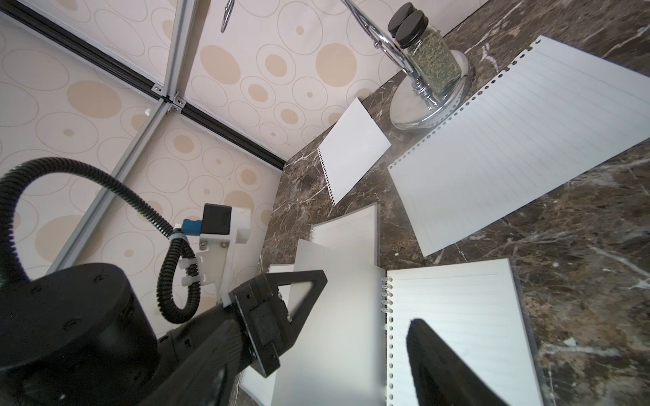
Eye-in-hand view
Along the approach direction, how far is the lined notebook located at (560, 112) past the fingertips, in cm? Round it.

20

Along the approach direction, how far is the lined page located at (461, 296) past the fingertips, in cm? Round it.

12

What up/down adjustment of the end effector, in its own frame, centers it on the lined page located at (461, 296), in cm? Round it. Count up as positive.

-11

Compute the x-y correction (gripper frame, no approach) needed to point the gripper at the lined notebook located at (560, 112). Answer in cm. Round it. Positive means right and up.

+25, +6

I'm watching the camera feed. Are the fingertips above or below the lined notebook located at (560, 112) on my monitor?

below

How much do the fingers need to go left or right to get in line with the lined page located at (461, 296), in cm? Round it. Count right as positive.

+15

